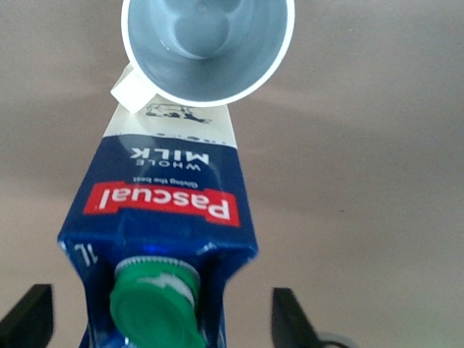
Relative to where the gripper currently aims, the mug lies three centimetres right and sixteen centimetres up.
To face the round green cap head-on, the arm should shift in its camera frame up.
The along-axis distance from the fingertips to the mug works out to eleven centimetres.
